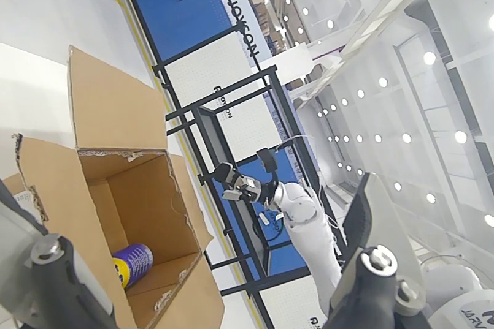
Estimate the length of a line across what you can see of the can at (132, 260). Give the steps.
Actual size ~ 6.4 cm
Edge pixels: (125, 246), (141, 278)
Size in pixels = sqrt((141 - 125)**2 + (278 - 246)**2) = 36 px
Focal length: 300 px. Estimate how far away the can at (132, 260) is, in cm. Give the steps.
Distance = focal length * actual size / size in pixels = 300 * 6.4 / 36 = 53.3 cm
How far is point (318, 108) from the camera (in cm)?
628.7
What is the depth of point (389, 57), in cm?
507.7
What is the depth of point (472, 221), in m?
4.760
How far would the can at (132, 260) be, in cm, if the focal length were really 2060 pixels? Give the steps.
Distance = focal length * actual size / size in pixels = 2060 * 6.4 / 36 = 366.2 cm
